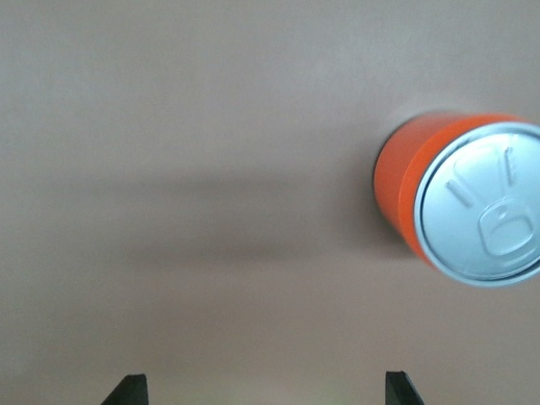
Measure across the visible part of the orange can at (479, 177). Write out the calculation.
Actual span ≈ 17.2 cm
Edges: (476, 284), (481, 115)
Apparent span = sqrt((481 - 476)^2 + (284 - 115)^2) = 169 px
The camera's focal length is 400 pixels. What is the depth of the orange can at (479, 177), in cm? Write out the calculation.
Distance = focal length * actual span / apparent span = 400 * 17.2 / 169 = 40.7 cm
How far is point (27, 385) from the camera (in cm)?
73.1
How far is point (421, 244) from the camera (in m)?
0.410
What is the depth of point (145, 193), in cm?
61.6
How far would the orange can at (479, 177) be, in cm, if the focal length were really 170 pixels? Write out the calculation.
Distance = focal length * actual span / apparent span = 170 * 17.2 / 169 = 17.3 cm
